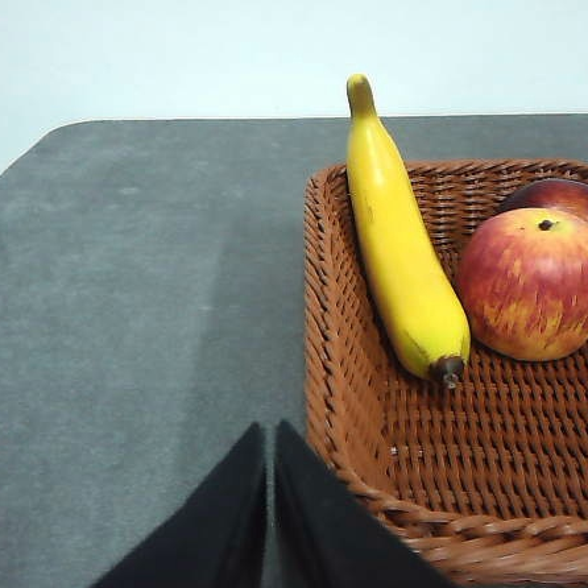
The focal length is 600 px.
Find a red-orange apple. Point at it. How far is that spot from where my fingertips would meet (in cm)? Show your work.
Where the fingertips would meet: pixel (275, 440), depth ≈ 12.3 cm
Red-orange apple: pixel (534, 282), depth ≈ 27.5 cm
Forward = object depth − fingertip depth = 27.5 − 12.3 = 15.2 cm
Right of the fingertips ≈ 11.9 cm
Down from the fingertips ≈ -3.6 cm
Total distance = √(forward² + right² + down²) = √(15.2² + 11.9² + (-3.6)²) = 19.6 cm
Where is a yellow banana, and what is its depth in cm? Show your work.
Location: (400, 256)
Edges: (360, 248), (422, 223)
Span in pixels = √((422 − 360)² + (248 − 223)²) = 67 px
Actual span ≈ 3.7 cm
Distance from the camera = focal length × actual span / span in pixels = 600 × 3.7 / 67 = 33.1 cm
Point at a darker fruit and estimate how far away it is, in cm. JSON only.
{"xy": [563, 197], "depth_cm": 32.8}
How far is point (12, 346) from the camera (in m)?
0.336
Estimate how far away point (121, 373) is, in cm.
31.5
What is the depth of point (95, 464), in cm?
26.3
